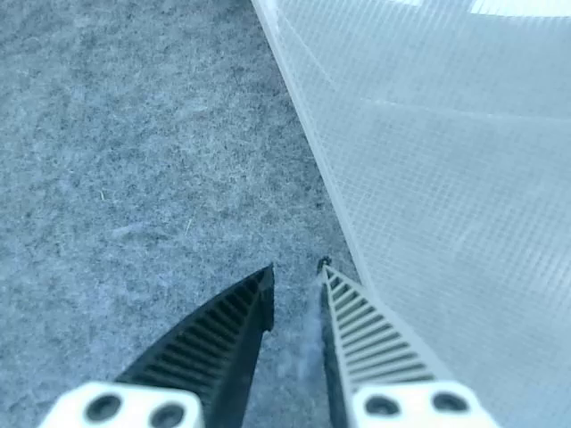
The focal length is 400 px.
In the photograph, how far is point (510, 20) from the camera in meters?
0.153

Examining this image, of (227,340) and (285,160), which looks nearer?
(227,340)

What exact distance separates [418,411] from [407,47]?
137 millimetres

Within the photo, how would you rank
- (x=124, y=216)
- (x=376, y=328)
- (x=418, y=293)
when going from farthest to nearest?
(x=124, y=216) > (x=418, y=293) > (x=376, y=328)

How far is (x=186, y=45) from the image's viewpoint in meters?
0.177

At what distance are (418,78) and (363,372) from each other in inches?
4.44

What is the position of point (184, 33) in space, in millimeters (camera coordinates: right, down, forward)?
(-45, -80, 178)

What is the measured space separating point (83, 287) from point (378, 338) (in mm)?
130

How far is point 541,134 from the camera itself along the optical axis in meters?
0.142

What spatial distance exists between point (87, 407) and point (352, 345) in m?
0.054

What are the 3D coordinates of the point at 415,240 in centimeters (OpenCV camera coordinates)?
(4.6, 0.9, 14.4)

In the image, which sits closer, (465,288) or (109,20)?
(465,288)

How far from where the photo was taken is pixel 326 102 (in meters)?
0.160

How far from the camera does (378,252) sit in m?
0.144

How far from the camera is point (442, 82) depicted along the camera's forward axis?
15.0cm

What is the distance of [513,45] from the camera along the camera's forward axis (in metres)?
0.152

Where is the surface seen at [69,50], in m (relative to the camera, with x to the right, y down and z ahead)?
(-0.101, -0.076, 0.187)

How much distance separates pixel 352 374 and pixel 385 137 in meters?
0.095

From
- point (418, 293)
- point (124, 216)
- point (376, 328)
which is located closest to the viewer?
point (376, 328)

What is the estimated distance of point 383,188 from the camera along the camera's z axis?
15.0 cm

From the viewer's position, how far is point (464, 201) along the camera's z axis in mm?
144

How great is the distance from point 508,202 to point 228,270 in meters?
0.107
